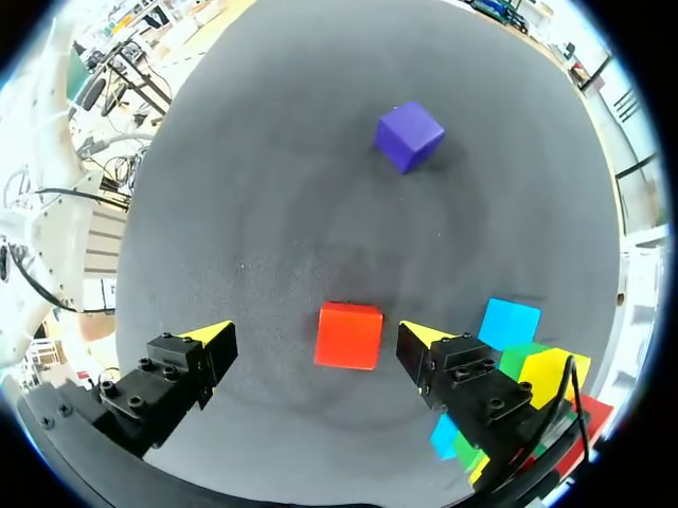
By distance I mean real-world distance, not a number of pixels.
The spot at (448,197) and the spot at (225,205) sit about 0.15 m from each other.
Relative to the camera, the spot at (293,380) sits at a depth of 0.13 m.
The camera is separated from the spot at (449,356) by 0.06 m.
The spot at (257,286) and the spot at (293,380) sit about 0.07 m from each other.
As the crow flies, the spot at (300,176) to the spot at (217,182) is 0.06 m.
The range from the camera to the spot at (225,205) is 0.14 m.
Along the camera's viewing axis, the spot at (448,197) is 0.13 m out.
